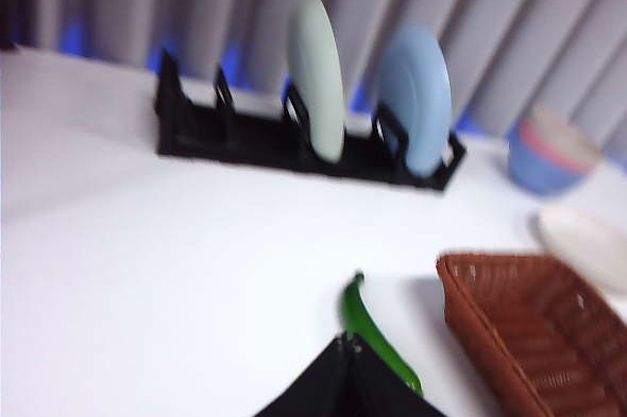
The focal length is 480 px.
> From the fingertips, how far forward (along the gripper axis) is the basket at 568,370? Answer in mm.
279 millimetres
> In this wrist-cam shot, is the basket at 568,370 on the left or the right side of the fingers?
right
